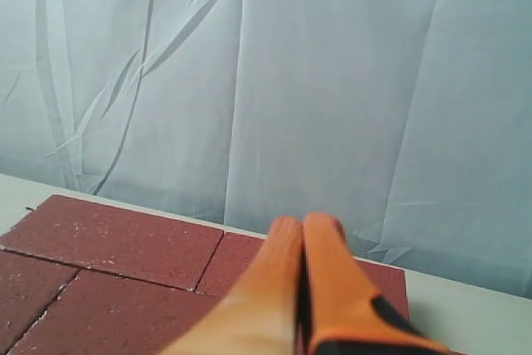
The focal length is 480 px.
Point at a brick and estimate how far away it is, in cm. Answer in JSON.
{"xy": [71, 231], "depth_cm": 58.3}
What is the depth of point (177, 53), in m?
0.686
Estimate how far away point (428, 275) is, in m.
0.694
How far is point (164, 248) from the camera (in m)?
0.581
